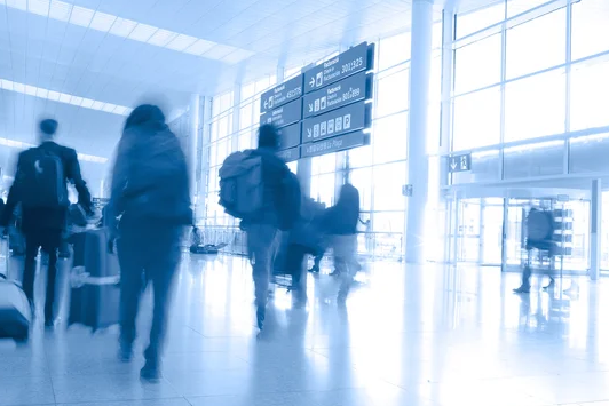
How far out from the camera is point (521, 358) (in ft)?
15.5

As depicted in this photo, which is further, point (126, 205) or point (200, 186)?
point (200, 186)

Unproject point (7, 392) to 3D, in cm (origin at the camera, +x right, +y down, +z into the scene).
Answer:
(-155, 99, 329)

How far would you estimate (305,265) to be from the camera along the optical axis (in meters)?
8.45

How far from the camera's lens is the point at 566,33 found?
16768mm

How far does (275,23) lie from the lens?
814 inches

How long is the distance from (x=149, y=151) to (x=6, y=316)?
1.78 meters

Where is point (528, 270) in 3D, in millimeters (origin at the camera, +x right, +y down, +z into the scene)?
(3829, 1157, 11018)

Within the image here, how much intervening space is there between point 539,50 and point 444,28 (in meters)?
3.56

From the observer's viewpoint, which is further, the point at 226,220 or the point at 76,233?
the point at 226,220

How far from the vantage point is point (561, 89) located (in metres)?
16.7

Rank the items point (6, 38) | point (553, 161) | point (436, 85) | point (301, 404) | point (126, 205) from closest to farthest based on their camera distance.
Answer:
point (301, 404) < point (126, 205) < point (553, 161) < point (436, 85) < point (6, 38)

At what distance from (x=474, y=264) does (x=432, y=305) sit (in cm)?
1463

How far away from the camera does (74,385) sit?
349 cm

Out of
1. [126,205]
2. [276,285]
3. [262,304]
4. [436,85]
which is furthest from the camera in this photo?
[436,85]

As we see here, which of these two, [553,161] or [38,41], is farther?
[38,41]

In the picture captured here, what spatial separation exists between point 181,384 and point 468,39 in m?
18.0

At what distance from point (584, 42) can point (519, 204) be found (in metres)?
4.37

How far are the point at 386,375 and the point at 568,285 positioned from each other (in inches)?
437

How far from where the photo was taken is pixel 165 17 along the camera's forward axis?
67.4 ft

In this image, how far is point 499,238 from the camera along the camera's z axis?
2211 centimetres

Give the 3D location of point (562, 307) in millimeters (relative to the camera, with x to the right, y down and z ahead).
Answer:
(3554, 1435, 8868)

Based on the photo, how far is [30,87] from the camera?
33.9m
